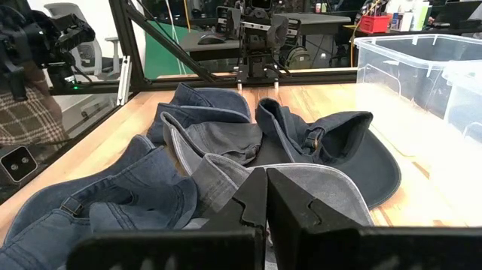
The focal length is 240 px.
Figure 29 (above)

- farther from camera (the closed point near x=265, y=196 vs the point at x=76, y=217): The point at x=76, y=217
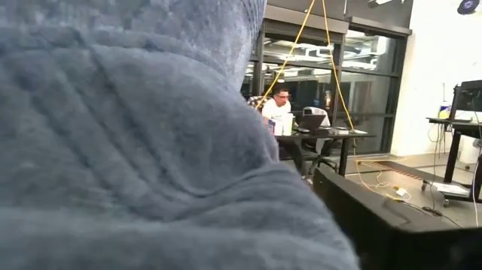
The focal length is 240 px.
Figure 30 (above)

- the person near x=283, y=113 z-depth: 2.633 meters
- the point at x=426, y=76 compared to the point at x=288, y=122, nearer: The point at x=288, y=122
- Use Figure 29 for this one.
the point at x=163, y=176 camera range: 0.252 meters
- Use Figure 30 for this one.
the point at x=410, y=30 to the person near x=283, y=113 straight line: 3.904 meters
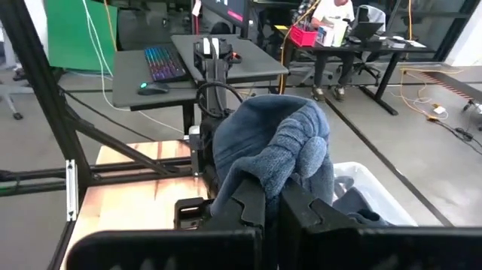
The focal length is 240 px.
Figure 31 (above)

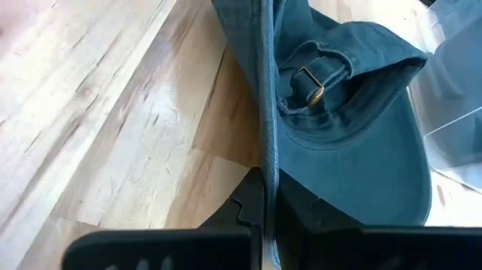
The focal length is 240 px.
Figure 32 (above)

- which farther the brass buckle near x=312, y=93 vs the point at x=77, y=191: The brass buckle near x=312, y=93
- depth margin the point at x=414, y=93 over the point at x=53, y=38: 0.155 meters
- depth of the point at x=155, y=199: 0.117 meters
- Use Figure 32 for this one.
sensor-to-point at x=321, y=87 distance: 0.134 meters
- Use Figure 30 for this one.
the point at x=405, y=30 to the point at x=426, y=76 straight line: 0.973 meters
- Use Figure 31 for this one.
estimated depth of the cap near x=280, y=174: 0.089 meters
